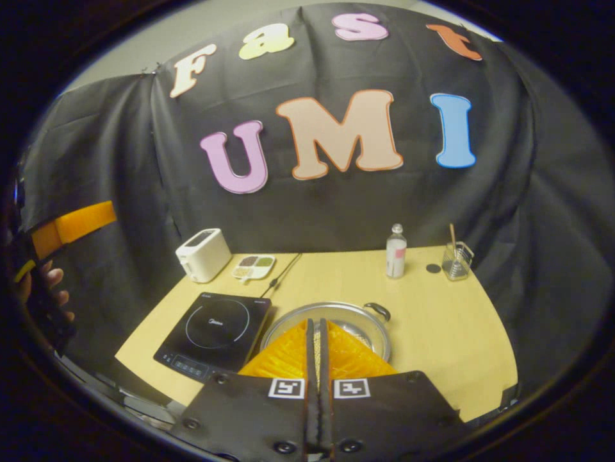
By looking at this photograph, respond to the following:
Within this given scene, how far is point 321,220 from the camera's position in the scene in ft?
2.587

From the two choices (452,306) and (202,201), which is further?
(202,201)

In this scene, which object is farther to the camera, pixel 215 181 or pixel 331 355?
pixel 215 181

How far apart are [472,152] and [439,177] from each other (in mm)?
185

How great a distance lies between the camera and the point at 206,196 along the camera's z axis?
79.7 cm

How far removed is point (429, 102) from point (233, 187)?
0.810 meters

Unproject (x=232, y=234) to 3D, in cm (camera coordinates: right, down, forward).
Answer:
(-33.3, 1.6, 86.5)

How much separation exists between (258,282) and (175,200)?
0.604m

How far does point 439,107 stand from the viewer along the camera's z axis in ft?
1.548

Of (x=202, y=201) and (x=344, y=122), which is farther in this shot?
(x=202, y=201)

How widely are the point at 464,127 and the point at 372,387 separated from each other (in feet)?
2.702

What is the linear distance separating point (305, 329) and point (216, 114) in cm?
79.4

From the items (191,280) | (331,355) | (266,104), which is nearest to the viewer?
(331,355)

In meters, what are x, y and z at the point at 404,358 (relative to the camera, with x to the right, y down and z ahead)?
(0.212, 0.318, 0.334)

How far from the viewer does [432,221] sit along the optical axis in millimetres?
681

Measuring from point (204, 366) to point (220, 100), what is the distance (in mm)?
914

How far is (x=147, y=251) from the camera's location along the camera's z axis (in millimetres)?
774

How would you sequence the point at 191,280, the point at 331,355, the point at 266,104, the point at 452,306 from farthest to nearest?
the point at 191,280 → the point at 266,104 → the point at 452,306 → the point at 331,355

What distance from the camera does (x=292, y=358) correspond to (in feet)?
0.297

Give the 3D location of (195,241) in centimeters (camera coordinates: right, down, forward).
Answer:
(-47.3, 4.8, 77.7)

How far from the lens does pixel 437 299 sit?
469 mm

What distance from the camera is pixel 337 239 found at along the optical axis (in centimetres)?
81.5

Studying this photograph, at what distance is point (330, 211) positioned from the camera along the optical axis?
76.3cm
